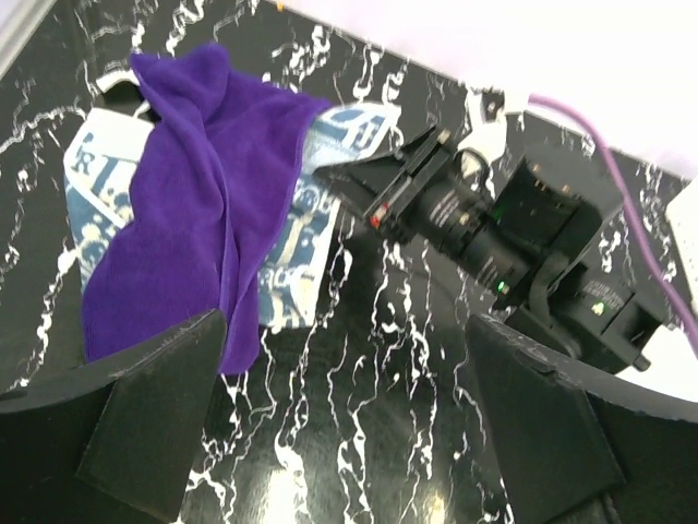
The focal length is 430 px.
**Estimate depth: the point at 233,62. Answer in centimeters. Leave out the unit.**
48

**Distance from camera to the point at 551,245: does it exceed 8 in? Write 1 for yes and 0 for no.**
1

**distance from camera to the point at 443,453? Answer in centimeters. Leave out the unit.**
39

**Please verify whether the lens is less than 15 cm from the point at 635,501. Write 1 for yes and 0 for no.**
1

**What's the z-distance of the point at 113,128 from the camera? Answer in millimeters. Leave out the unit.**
390

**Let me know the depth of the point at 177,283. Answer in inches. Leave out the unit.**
12

